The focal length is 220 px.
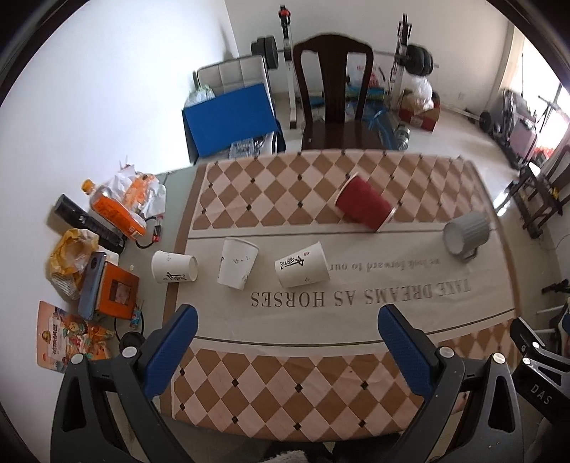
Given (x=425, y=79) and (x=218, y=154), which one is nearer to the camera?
(x=218, y=154)

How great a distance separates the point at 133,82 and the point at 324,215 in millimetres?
835

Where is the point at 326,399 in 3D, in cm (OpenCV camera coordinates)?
(7.5, 29.2, 32.2)

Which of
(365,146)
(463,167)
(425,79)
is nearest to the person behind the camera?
(463,167)

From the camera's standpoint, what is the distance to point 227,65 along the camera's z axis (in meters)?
0.890

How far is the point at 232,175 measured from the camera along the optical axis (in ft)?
1.891

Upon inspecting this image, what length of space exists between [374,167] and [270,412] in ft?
2.044

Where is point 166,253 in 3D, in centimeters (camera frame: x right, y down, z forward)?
(-26.1, 2.6, 42.7)

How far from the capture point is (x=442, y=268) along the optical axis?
1.301 ft

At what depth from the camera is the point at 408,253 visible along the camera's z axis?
0.424 m

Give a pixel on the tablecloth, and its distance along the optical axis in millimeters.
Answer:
(356, 391), 321 millimeters

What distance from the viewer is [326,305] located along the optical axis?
404 mm

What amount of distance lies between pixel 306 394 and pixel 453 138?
250.6cm

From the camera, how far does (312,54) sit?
1.543 m

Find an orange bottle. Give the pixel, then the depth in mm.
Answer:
(116, 210), 415 mm

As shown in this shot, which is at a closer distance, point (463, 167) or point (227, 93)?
point (463, 167)

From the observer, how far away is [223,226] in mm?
508

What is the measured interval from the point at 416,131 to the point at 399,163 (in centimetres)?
165.8

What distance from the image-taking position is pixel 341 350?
0.361m
